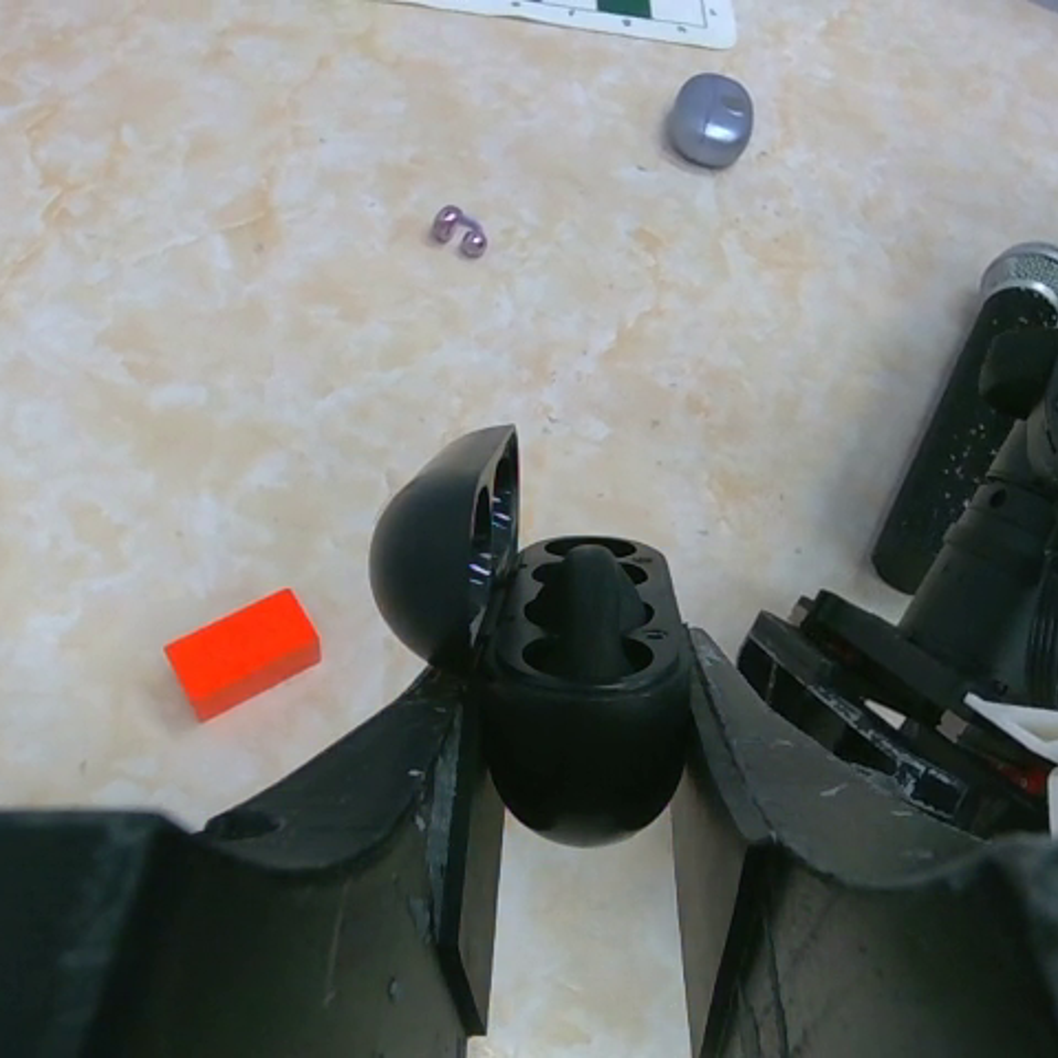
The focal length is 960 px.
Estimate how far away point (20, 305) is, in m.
0.433
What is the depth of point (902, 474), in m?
0.475
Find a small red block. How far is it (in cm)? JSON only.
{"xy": [254, 649], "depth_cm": 34.9}
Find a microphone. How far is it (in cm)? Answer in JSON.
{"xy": [1032, 276], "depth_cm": 50.1}
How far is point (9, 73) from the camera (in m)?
0.505
